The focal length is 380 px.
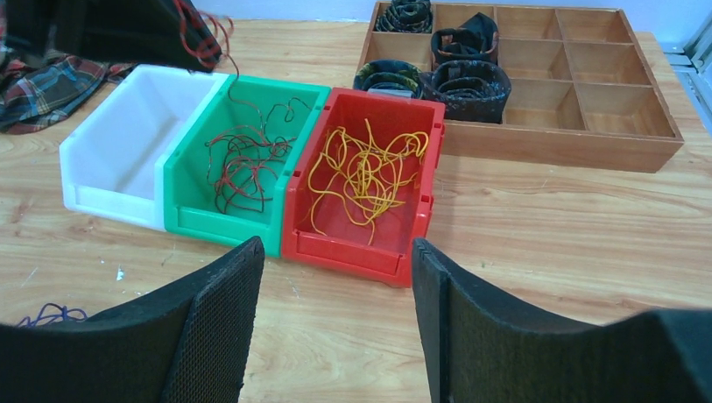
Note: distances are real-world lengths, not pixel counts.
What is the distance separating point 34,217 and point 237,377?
0.442 m

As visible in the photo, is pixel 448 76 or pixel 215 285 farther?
pixel 448 76

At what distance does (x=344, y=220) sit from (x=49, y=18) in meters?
0.273

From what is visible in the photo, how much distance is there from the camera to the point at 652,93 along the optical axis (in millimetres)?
422

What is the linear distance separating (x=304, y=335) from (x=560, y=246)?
25.8cm

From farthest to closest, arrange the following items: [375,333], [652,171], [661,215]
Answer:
[652,171]
[661,215]
[375,333]

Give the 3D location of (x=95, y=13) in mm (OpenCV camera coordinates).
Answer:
(-133, -96, 189)

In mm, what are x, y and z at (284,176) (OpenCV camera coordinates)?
(-63, -22, 331)

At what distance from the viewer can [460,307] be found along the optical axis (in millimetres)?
85

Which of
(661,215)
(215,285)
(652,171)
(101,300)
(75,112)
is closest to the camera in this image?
(215,285)

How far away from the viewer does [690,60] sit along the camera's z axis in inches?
22.02

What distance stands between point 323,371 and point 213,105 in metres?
0.281

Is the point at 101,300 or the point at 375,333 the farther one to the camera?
the point at 101,300

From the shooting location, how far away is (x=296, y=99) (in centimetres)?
41.1

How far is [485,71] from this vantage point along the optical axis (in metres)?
0.435

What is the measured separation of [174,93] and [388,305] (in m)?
0.360

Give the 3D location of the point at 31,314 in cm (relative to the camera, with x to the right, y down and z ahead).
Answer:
(-30.6, 10.7, 34.9)

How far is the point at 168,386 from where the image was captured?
73mm

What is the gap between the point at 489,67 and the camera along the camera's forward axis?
429mm

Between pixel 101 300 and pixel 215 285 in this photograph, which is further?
pixel 101 300

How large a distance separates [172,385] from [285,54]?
569 millimetres

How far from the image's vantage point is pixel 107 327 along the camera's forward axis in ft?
0.199

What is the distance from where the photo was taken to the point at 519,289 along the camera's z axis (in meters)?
0.343
